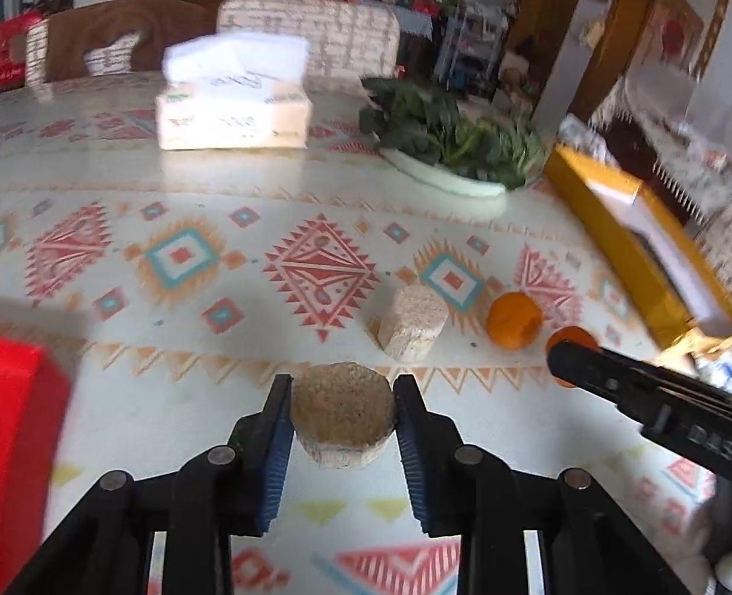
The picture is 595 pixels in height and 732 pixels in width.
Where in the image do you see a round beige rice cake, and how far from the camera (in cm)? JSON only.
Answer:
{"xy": [344, 422], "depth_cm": 10.8}

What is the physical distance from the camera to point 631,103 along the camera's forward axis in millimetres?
1177

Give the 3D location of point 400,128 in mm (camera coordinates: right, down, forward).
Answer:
(35, -162, 325)

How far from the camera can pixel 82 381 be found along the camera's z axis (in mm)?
144

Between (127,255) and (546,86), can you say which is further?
(546,86)

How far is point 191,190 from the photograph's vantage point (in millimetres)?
259

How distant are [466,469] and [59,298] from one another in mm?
233

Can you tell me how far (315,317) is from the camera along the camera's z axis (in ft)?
0.685

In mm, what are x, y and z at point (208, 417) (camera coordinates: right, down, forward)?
(-74, 57, 155)

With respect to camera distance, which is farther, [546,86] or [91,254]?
[546,86]

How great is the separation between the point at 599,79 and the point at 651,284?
261.3 cm

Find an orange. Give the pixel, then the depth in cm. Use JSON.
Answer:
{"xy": [513, 319], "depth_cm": 20.4}

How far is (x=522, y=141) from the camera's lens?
34.6cm

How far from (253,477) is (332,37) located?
85.3cm

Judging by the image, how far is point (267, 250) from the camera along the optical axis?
23.4cm

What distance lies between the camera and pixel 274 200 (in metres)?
0.271

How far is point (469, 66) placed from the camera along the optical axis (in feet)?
10.431

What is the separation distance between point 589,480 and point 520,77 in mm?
3720

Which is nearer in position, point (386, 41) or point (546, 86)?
point (386, 41)

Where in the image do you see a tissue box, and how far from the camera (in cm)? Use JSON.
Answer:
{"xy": [233, 101], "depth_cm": 26.9}
